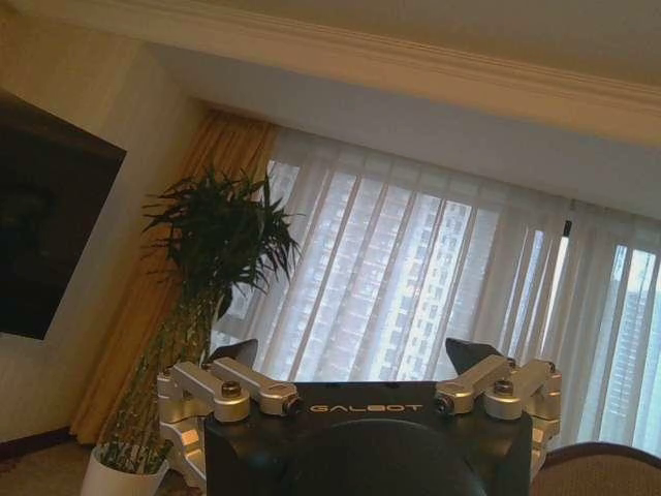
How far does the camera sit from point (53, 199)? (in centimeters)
173.7cm
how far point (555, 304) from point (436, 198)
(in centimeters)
95.2cm
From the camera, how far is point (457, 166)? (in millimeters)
2372mm
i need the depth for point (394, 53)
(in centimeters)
182.9cm
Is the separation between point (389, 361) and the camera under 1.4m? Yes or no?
No
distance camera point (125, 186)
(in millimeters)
2304mm
